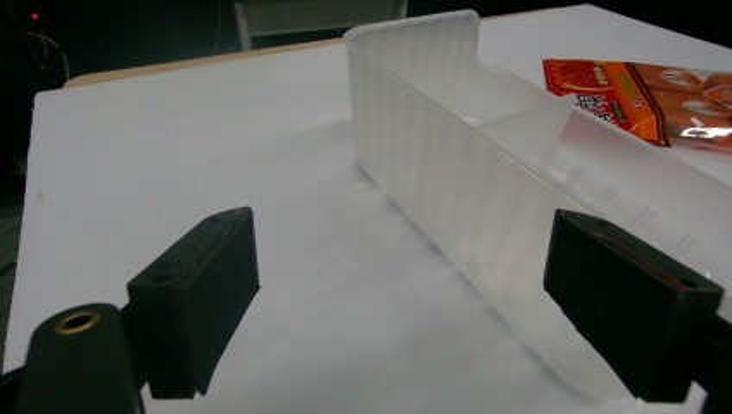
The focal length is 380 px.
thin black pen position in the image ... no thin black pen in view
